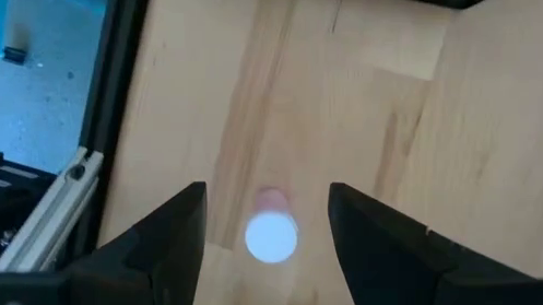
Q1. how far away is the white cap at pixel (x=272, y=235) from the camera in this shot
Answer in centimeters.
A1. 18 cm

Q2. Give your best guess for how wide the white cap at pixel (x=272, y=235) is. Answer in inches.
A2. 1 in

